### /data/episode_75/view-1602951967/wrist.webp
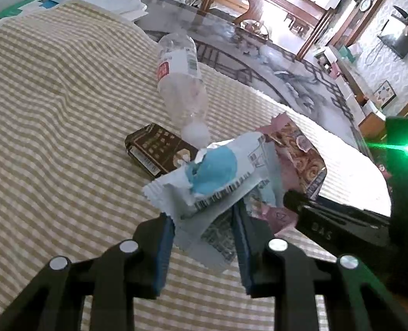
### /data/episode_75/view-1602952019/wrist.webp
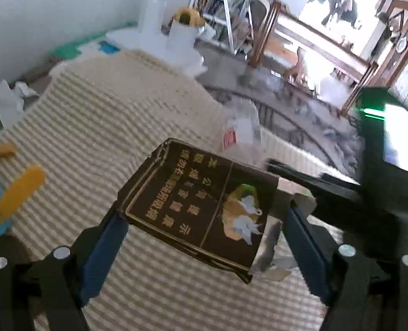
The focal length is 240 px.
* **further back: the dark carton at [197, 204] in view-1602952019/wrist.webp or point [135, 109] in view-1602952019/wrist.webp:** point [135, 109] in view-1602952019/wrist.webp
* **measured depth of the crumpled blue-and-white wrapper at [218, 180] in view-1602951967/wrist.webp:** 4.3 inches
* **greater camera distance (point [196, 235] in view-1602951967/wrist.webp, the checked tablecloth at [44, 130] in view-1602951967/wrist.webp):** the checked tablecloth at [44, 130] in view-1602951967/wrist.webp
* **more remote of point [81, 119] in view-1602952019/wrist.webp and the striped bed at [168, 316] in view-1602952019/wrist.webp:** point [81, 119] in view-1602952019/wrist.webp
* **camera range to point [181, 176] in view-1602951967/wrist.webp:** 4.4 inches
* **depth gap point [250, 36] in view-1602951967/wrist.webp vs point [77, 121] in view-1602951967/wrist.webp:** 15.0 inches
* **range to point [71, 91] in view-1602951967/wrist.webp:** 9.9 inches
